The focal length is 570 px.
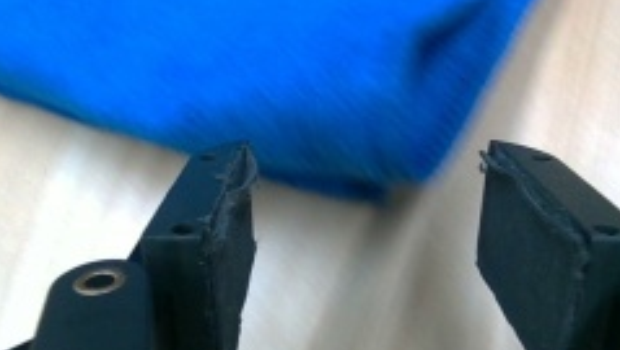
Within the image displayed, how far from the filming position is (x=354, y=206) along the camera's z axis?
0.453 feet

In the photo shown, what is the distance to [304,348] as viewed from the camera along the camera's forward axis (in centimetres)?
12.5

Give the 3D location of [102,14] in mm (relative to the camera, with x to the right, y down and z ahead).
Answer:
(-58, -45, 163)

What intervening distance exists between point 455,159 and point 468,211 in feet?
0.047

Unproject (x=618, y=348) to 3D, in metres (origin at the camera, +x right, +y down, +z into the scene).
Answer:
(0.041, 0.023, 0.072)

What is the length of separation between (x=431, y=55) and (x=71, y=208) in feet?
0.334

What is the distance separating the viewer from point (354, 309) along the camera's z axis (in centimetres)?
12.7

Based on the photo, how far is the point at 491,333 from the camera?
119 mm

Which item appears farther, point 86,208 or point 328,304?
point 86,208

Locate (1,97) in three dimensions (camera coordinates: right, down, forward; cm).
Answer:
(-9.2, -2.3, 17.2)

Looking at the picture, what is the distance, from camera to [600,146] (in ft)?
0.440

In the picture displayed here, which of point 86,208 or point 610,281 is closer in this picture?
point 610,281

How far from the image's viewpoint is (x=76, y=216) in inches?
5.90

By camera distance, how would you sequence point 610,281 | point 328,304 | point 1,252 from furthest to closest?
point 1,252
point 328,304
point 610,281

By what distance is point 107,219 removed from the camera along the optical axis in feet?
0.485

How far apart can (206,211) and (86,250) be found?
3.05 inches

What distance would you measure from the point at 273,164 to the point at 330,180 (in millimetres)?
15

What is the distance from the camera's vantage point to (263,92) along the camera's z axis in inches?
5.21

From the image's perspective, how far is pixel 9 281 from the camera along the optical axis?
0.145 m

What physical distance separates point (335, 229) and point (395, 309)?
0.024 m

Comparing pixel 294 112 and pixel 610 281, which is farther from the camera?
pixel 294 112

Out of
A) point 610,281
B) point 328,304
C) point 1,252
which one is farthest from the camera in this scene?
point 1,252
